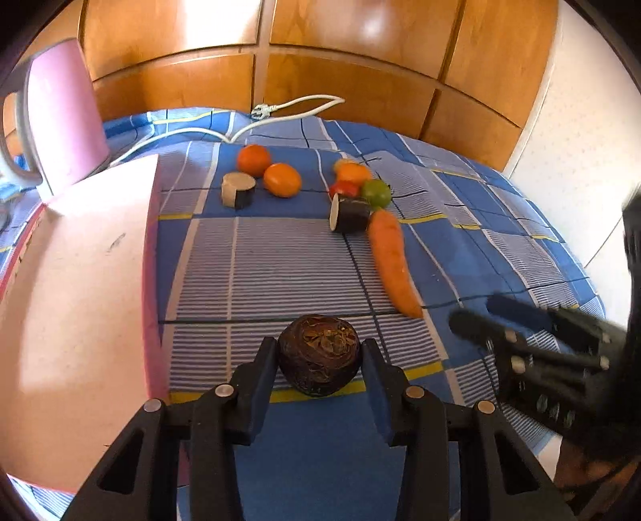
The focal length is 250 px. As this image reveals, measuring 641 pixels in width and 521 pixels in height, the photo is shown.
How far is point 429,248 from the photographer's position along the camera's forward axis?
224mm

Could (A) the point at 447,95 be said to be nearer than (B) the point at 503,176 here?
Yes

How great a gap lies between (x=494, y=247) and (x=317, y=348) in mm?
282

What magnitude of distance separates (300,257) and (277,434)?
126mm

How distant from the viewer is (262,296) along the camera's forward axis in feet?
0.517

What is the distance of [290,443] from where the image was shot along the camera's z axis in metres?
0.103

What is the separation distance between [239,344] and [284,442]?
0.061 m

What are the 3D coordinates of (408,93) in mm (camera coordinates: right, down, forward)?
(199, -408, 399)

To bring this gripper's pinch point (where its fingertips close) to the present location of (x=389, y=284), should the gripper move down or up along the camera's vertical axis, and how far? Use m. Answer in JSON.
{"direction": "up", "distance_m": 0.031}

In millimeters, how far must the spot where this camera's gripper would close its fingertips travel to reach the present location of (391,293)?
68

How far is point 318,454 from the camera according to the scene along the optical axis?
0.101m

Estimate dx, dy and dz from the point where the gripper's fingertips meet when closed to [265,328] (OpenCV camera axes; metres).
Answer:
(-0.031, -0.006, 0.013)

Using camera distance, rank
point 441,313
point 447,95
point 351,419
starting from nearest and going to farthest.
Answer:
point 351,419
point 441,313
point 447,95

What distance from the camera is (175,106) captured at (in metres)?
0.327

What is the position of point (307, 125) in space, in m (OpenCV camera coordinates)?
(-0.018, -0.269, 0.371)

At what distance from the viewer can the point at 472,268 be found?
0.710ft

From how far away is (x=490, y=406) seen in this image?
0.060 m

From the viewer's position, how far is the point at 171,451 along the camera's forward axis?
0.174ft

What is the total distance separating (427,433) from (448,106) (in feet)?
2.154

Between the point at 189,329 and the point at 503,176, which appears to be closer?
the point at 189,329

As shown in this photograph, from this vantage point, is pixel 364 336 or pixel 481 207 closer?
pixel 364 336

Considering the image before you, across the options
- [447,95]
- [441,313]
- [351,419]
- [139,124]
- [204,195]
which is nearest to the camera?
[351,419]

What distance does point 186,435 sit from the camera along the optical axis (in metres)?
0.060

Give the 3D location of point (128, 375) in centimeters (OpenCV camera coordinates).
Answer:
(-10.8, 5.5, 10.2)

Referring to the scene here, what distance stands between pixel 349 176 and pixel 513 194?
0.491m

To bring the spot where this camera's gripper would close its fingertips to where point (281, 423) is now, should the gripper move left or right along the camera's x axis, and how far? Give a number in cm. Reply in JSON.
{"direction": "left", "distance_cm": 1.9}

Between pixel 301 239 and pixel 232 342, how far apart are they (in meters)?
0.104
